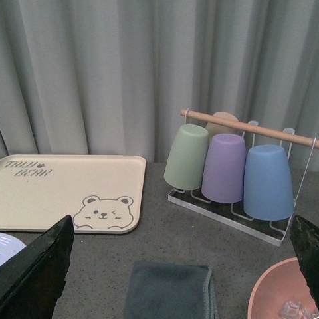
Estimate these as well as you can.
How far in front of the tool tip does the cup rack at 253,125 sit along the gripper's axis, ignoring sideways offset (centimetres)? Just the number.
34.9
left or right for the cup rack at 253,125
right
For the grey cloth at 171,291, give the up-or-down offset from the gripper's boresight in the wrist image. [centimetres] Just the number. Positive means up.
-26.7
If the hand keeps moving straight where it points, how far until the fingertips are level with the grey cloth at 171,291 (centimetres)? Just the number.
15.0
